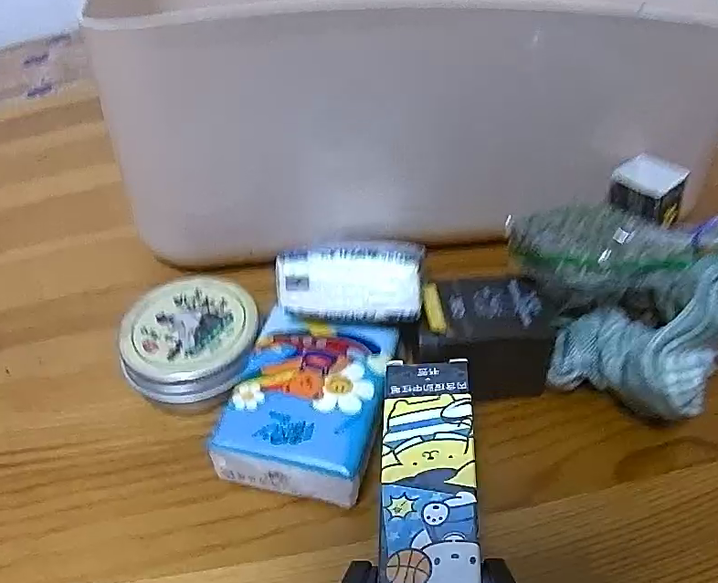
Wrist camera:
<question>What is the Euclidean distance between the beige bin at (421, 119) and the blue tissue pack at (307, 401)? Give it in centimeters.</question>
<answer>roughly 11 cm</answer>
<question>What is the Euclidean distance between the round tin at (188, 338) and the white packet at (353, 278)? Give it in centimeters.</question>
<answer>roughly 6 cm</answer>
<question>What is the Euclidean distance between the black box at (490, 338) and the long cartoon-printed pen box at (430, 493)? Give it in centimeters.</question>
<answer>roughly 8 cm</answer>
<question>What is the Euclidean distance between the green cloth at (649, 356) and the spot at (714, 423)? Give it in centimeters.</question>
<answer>roughly 6 cm</answer>
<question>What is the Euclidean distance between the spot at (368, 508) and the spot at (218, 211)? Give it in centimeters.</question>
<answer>roughly 13 cm</answer>
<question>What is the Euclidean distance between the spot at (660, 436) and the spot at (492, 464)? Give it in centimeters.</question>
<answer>roughly 6 cm</answer>
